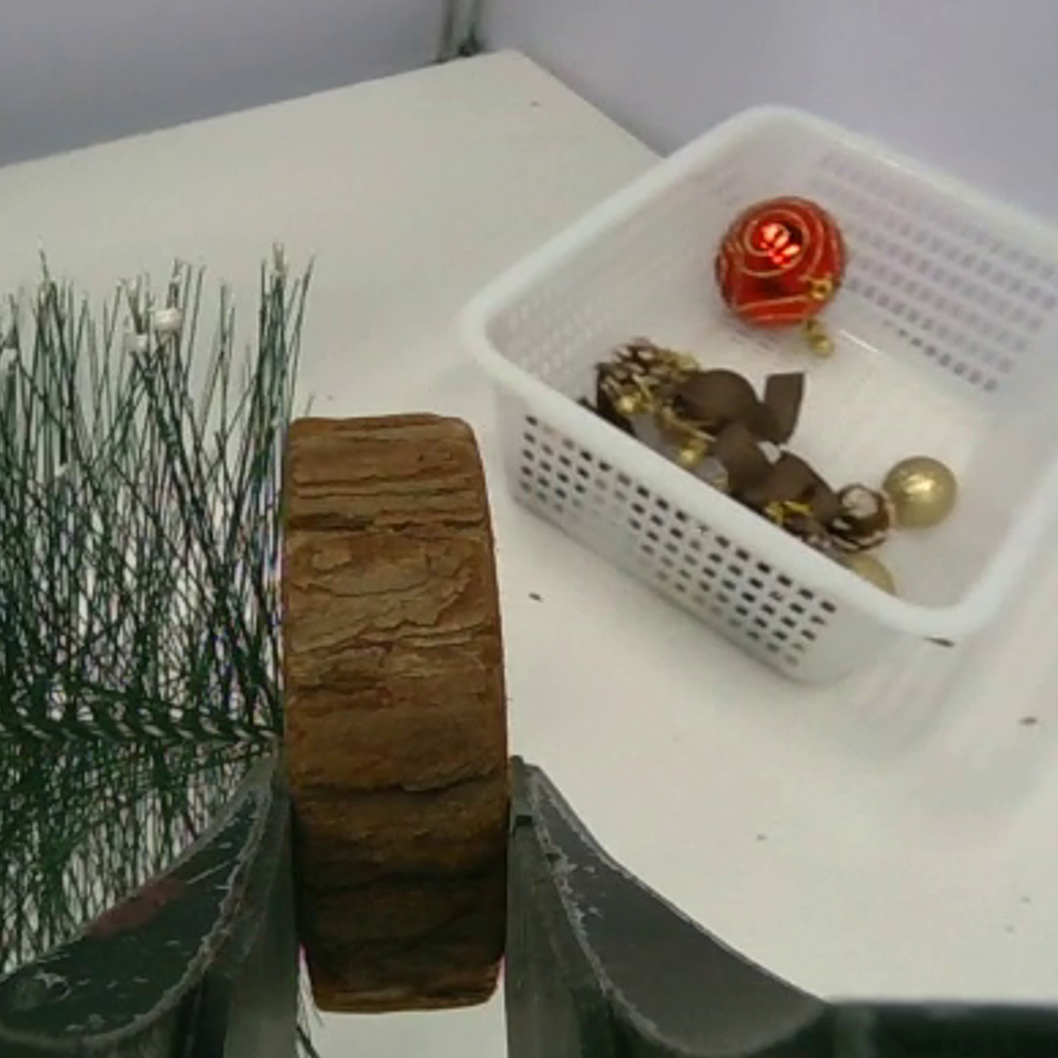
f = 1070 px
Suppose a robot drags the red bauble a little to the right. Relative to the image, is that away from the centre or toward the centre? away from the centre
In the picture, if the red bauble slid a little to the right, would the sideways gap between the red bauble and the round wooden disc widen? yes
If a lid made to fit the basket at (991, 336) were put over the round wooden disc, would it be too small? no
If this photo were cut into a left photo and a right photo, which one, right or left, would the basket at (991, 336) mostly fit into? right
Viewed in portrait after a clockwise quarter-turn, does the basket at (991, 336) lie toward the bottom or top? bottom
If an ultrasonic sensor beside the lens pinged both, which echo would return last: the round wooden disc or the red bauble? the red bauble
